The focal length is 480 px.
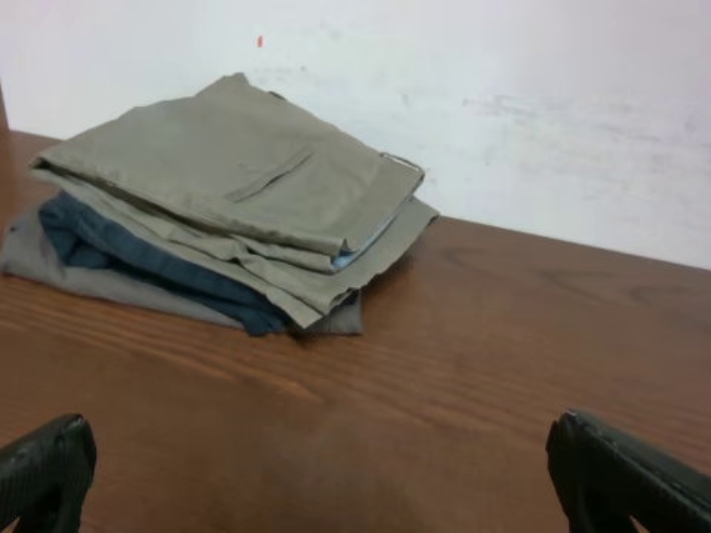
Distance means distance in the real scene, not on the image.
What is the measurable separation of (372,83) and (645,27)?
0.27 m

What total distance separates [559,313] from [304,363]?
0.850 ft

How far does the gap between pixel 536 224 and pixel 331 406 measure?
1.299 ft

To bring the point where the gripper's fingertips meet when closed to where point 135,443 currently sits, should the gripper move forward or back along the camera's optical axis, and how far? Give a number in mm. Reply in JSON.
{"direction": "forward", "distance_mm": 172}

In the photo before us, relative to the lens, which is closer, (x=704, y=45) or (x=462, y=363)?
(x=462, y=363)

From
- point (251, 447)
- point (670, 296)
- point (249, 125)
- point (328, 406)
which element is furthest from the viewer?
point (670, 296)

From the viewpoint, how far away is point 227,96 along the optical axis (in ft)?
1.67

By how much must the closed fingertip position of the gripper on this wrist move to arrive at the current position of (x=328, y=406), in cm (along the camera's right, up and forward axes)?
(-1.1, -5.9, 22.3)

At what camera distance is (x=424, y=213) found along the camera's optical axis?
46.9 centimetres

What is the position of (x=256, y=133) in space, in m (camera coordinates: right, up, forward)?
(-0.098, 0.131, 0.471)

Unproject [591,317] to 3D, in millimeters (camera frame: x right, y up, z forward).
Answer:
(223, -48, 469)

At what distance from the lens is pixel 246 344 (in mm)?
354

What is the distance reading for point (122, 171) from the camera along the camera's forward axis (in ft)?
1.19

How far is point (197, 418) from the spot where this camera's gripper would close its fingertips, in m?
0.22

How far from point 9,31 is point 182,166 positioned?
0.38 meters

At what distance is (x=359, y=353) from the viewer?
1.209ft

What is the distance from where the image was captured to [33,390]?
0.930 ft

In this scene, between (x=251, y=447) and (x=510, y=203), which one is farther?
(x=510, y=203)

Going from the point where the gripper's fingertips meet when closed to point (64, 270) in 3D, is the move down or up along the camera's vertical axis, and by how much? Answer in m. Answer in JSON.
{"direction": "up", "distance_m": 0.031}

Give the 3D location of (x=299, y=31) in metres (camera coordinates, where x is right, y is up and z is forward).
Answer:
(-0.061, 0.257, 0.523)

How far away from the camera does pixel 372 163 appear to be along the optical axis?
47.7 cm

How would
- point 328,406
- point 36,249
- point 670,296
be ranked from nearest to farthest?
point 328,406
point 36,249
point 670,296

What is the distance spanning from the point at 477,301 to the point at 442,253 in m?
0.08

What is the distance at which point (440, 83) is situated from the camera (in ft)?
1.75

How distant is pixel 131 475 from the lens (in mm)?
250

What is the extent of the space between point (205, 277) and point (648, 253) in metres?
0.53

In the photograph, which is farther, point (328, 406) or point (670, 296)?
point (670, 296)
